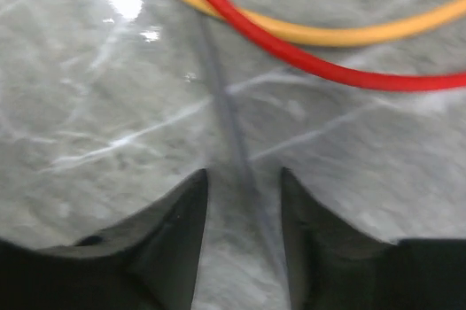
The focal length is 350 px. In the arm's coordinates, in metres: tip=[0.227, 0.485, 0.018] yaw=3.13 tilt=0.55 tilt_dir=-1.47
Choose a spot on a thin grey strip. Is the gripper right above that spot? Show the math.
Thin grey strip: at (229, 128)
Where the gripper would land: (242, 175)
Error right in the picture ≈ -0.005 m
Error up in the picture ≈ 0.022 m
Picture right, in the arm's axes = (cos(yaw), sin(yaw)) = (cos(3.13), sin(3.13)) = (-1.000, 0.012)
Picture up, in the arm's axes = (-sin(yaw), cos(yaw)) = (-0.012, -1.000)
Move = error right · picture right + error up · picture up = -0.005 · (-1.000, 0.012) + 0.022 · (-0.012, -1.000) = (0.005, -0.022) m
Target = tip + move = (0.227, 0.485) + (0.005, -0.022) = (0.232, 0.463) m
Length of the move = √(0.005² + (-0.022)²) = 0.023 m
Lined up (within 0.02 m)? 0.023 ≥ 0.02, so no
